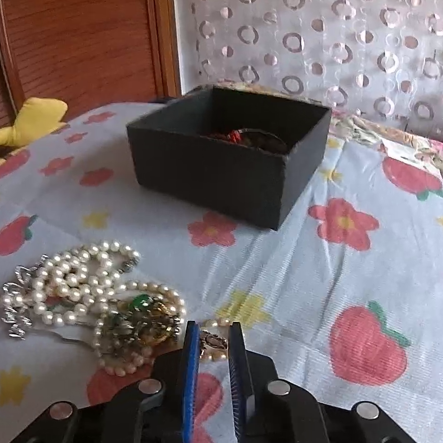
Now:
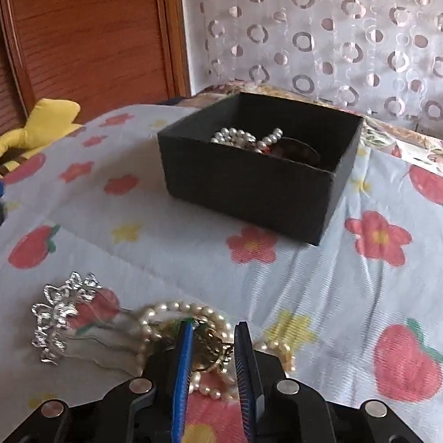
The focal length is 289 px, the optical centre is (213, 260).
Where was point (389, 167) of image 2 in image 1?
[362, 158]
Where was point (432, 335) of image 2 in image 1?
[396, 319]
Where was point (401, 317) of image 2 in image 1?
[362, 299]
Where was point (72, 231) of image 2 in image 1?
[46, 220]
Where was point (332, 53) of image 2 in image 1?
[321, 53]
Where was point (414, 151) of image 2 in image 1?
[402, 150]
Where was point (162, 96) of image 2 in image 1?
[151, 96]
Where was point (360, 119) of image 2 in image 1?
[327, 109]
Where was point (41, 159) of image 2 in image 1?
[25, 155]
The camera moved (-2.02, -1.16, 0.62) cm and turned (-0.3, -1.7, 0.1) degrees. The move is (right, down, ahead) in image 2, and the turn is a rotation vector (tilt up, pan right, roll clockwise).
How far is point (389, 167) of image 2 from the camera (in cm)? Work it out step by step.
In image 1: (362, 158)
Lens distortion: too large to triangulate
Estimated depth ≈ 25.4 cm
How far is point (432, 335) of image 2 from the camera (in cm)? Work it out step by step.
In image 1: (396, 319)
Lens distortion: too large to triangulate
Estimated depth ≈ 13.1 cm
